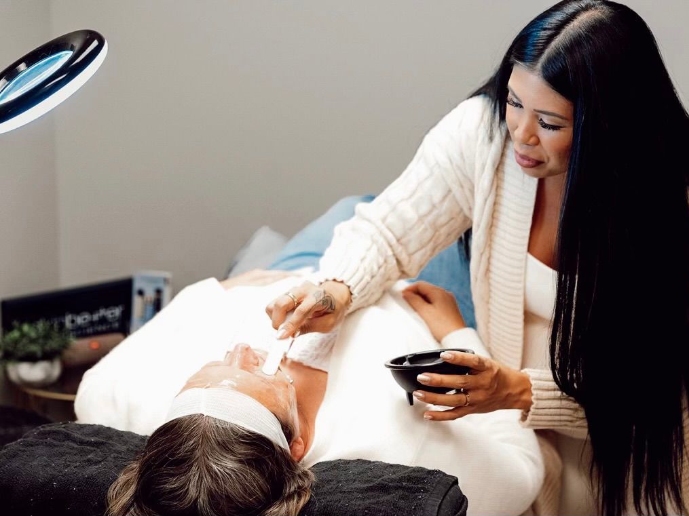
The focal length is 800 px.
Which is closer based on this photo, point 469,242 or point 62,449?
point 62,449

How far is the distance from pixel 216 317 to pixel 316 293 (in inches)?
11.8

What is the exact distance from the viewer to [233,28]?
8.76ft

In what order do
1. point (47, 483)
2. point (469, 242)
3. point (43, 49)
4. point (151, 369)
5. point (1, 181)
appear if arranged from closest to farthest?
point (43, 49)
point (47, 483)
point (151, 369)
point (469, 242)
point (1, 181)

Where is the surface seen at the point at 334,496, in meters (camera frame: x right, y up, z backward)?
(-0.01, -0.36, -1.20)

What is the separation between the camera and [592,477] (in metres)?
1.63

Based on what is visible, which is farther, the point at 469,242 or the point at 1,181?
the point at 1,181

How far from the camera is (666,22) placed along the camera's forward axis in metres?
2.38

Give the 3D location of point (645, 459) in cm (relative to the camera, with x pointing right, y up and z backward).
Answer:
(58, -39, -153)

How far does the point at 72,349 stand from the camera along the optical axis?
2.59m

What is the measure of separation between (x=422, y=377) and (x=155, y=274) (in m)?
1.63

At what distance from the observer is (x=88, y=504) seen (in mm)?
1235

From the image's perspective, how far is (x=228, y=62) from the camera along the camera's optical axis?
106 inches

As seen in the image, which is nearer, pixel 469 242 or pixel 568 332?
pixel 568 332

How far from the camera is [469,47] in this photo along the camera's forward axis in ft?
8.29

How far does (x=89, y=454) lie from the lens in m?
1.32

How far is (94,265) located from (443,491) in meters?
2.06

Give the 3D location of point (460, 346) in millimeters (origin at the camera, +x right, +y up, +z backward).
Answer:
(248, -190, -1714)

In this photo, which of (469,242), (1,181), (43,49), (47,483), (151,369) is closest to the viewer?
(43,49)

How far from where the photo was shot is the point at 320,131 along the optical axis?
8.86 ft

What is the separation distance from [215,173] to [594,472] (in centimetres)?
167

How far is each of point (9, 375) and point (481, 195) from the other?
166cm

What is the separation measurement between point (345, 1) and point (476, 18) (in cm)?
43
